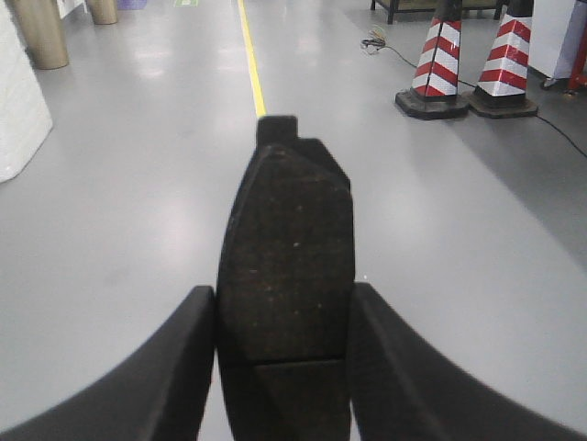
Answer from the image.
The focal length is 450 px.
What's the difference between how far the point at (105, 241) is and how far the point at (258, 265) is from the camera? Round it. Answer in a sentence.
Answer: From the camera, the point at (105, 241) is more distant than the point at (258, 265) by 1.6 metres.
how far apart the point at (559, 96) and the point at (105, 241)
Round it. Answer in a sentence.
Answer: Going straight from the point at (559, 96) to the point at (105, 241) covers 2.7 metres.
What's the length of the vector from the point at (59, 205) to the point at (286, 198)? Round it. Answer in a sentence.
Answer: Between the point at (59, 205) and the point at (286, 198), the distance is 2.0 metres.
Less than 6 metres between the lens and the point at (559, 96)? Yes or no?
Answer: yes
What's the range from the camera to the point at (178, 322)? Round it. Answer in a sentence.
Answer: The point at (178, 322) appears at a camera distance of 0.1 metres.
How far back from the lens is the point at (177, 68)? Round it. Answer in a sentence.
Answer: Measured from the camera, the point at (177, 68) is 3.4 metres away.
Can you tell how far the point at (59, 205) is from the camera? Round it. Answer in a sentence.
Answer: The point at (59, 205) lies at roughly 1.9 metres from the camera.
